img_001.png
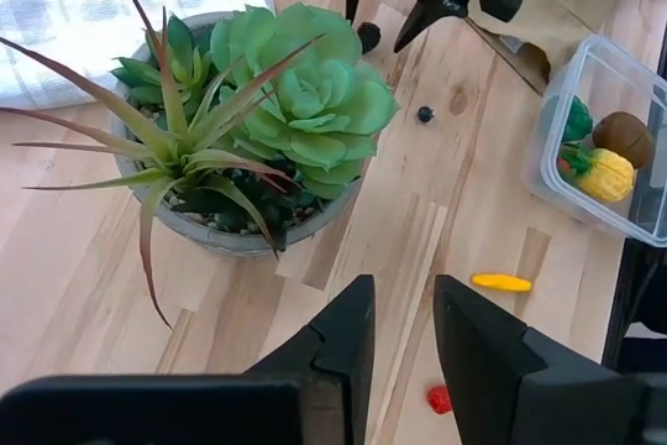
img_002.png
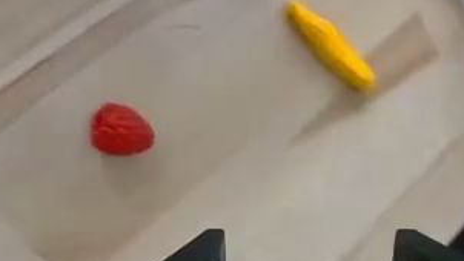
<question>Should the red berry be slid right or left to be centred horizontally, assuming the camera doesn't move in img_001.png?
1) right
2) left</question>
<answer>2) left</answer>
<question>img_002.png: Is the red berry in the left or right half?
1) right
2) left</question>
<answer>2) left</answer>
